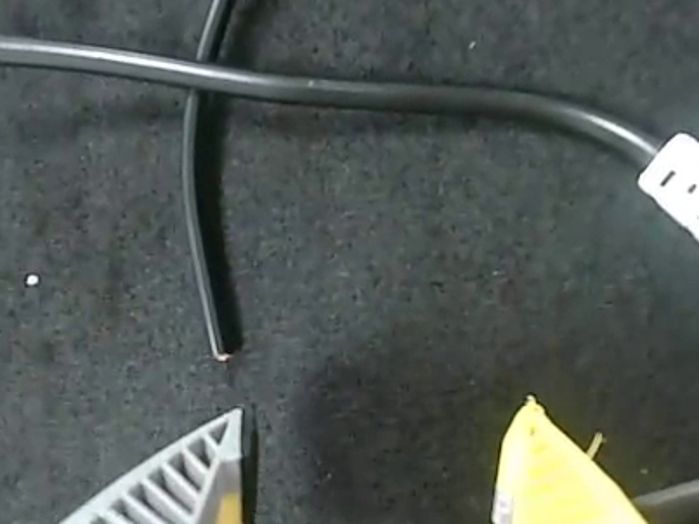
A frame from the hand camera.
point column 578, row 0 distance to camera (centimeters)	12.8
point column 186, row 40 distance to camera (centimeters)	14.1
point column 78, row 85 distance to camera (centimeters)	14.5
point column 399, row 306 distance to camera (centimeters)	13.0
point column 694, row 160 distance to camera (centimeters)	11.7
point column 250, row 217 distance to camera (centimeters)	13.6
